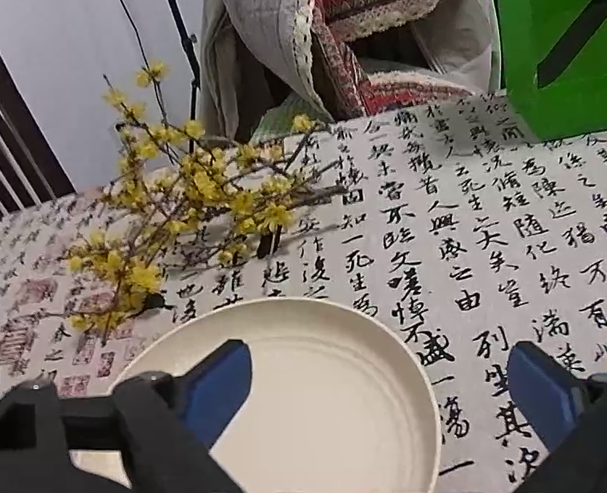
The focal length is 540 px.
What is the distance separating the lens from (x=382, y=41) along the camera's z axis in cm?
103.5

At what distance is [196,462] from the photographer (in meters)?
0.07

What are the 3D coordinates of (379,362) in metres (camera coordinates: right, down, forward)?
(0.042, 0.066, 0.297)

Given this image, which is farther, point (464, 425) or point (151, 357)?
point (151, 357)

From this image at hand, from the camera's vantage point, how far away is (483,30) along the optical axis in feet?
3.27

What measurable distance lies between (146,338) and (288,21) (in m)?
0.58

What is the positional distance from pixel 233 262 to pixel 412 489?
0.24m

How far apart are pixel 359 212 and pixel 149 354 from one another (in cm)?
19.6

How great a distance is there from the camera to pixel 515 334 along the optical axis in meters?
0.29

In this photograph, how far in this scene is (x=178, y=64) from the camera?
166.1 cm

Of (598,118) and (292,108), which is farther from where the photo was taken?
(292,108)

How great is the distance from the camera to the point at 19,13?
3.703 ft

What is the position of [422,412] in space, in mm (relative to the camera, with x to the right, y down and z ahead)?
(58, 85, 259)

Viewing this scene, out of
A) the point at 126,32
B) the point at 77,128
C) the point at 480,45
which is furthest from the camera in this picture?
the point at 126,32

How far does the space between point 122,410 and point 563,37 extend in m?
0.41

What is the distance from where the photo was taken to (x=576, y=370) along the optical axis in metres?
0.26

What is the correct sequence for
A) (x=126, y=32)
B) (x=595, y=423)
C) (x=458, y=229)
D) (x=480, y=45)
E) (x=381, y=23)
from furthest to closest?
(x=126, y=32) > (x=480, y=45) > (x=381, y=23) > (x=458, y=229) > (x=595, y=423)

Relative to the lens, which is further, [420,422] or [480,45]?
[480,45]

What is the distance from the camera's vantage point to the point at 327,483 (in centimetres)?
25.7

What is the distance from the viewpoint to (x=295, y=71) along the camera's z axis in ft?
2.64

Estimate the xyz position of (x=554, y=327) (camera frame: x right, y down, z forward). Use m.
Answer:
(0.144, 0.048, 0.287)

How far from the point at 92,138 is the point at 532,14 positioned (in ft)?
4.33

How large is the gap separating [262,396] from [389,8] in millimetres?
781
